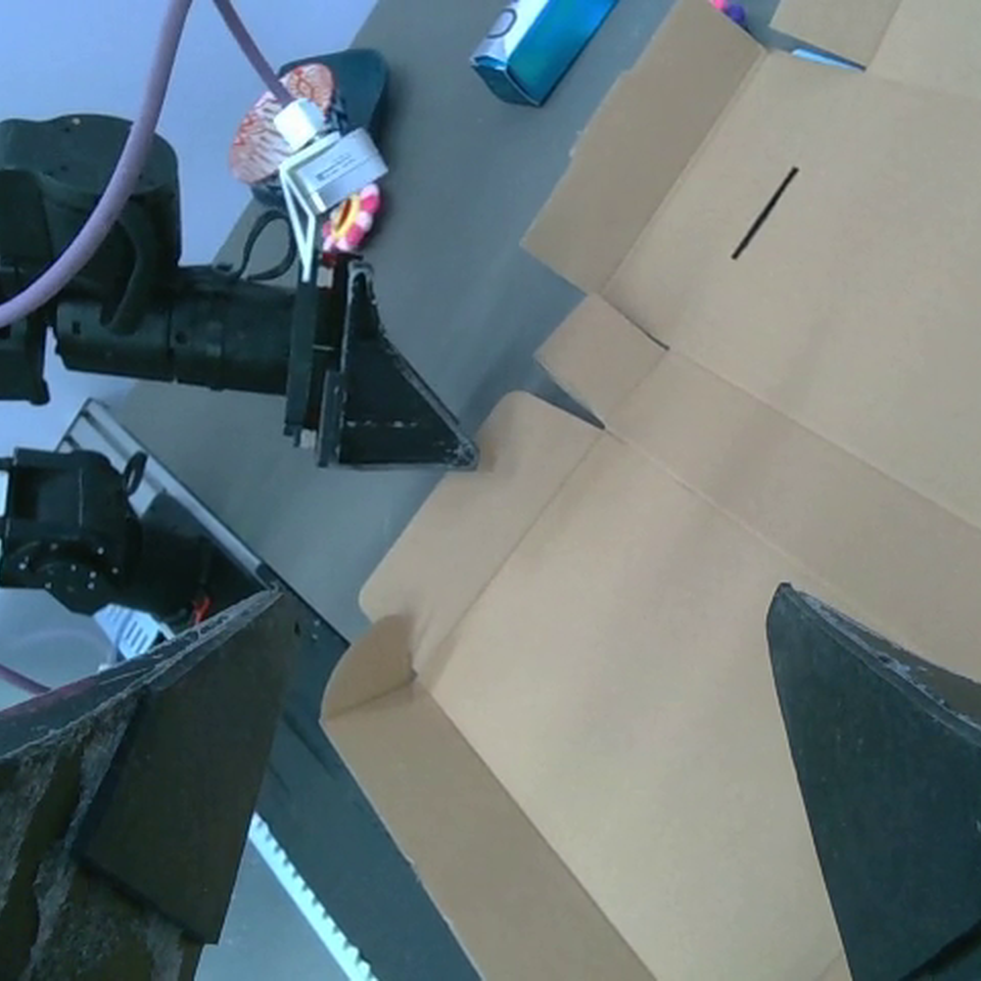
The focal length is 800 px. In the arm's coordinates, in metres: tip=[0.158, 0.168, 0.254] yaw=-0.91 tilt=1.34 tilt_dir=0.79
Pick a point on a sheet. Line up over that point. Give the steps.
Sheet: at (818, 452)
Going straight down, the gripper lands at: (822, 754)
Error right in the image ~ 0.018 m
Error up in the image ~ 0.139 m
Image right, in the arm's axes = (cos(yaw), sin(yaw)) = (cos(-0.91), sin(-0.91)) = (0.614, -0.790)
Image up, in the arm's axes = (-sin(yaw), cos(yaw)) = (0.790, 0.614)
Move = error right * image right + error up * image up = 0.018 * (0.614, -0.790) + 0.139 * (0.790, 0.614) = (0.121, 0.071) m
New position = tip + move = (0.158, 0.168) + (0.121, 0.071) = (0.279, 0.239) m
Length of the move = sqrt(0.121**2 + 0.071**2) = 0.140 m
Lined up before moving (within 0.02 m)? 0.140 >= 0.02, so no
